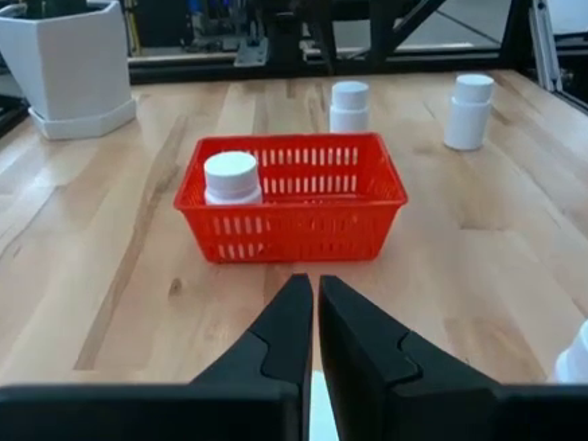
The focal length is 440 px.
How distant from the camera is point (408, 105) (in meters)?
0.60

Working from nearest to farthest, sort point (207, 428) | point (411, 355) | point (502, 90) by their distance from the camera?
point (207, 428)
point (411, 355)
point (502, 90)

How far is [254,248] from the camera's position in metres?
0.31

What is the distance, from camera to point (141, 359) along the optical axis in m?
0.26

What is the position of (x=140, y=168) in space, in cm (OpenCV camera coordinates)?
(-16.4, -5.5, 45.7)

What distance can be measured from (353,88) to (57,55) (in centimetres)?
32.3

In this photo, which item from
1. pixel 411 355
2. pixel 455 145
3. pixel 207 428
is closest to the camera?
pixel 207 428

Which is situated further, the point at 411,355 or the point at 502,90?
the point at 502,90

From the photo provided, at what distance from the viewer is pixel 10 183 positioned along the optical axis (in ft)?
1.43

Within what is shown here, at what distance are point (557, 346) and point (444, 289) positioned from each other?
0.238 feet

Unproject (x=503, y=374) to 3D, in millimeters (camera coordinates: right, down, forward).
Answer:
(117, 86, 248)

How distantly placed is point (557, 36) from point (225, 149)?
2.448 feet

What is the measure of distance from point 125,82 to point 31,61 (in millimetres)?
110

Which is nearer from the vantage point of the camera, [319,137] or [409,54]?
[319,137]

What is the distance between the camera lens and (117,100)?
1.760 feet

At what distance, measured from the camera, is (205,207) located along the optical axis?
28.5cm

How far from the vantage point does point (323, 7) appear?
0.39 metres

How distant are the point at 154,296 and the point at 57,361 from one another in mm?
72

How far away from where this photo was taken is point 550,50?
656mm

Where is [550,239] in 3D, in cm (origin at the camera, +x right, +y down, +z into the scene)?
(20.3, 1.5, 35.2)

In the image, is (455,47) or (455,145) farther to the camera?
(455,47)

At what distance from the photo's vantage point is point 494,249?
0.34 m

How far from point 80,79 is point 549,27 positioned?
667 mm
